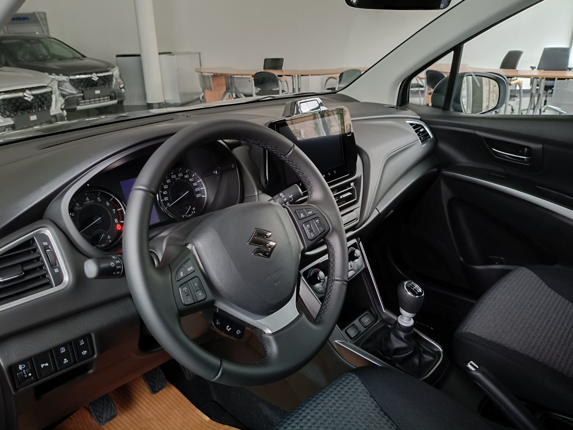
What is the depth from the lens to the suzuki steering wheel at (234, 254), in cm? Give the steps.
Edge pixels: (234, 119), (236, 387)
Physical size across the view ≈ 38.6 cm
Size in the image = √((236 - 234)² + (387 - 119)²) = 268 px
Focal length ≈ 430 px
Distance = focal length · physical size / size in the image = 430 · 38.6 / 268 = 61.9 cm
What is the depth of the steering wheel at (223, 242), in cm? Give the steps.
Edge pixels: (235, 118), (235, 387)
Physical size across the view ≈ 38.7 cm
Size in the image = 387 - 118 = 269 px
Distance = focal length · physical size / size in the image = 430 · 38.7 / 269 = 61.9 cm
